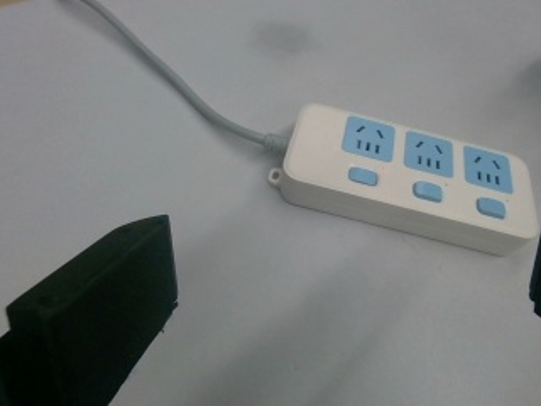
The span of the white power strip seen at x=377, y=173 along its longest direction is 16.5 cm.
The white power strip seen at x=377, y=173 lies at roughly 23.4 cm from the camera.
